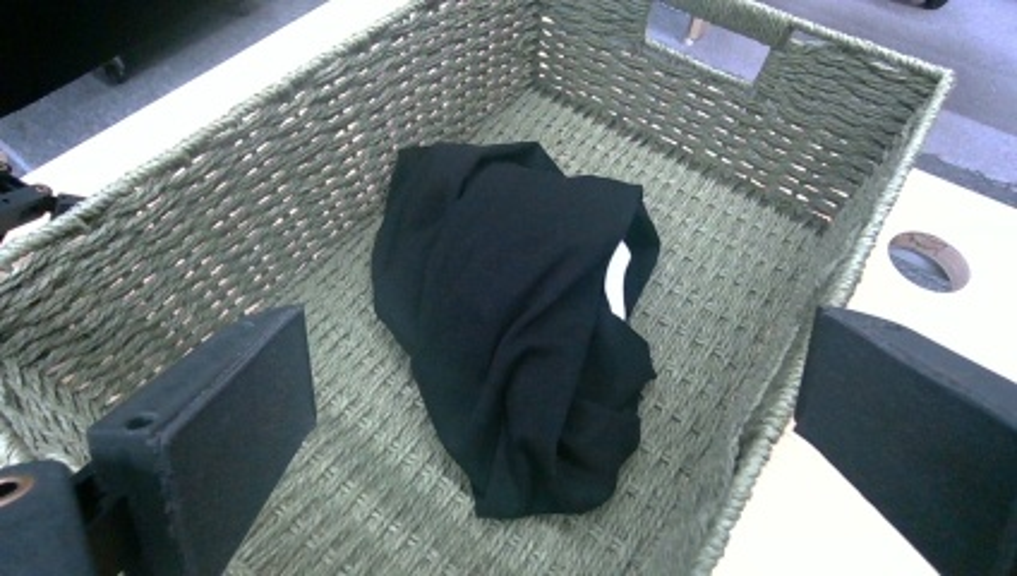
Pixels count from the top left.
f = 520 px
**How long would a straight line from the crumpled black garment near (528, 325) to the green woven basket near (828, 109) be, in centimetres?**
22.4

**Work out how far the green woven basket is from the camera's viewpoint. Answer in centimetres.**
30.3

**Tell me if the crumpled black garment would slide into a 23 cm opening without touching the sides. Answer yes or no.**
yes

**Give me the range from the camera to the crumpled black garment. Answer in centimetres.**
24.3

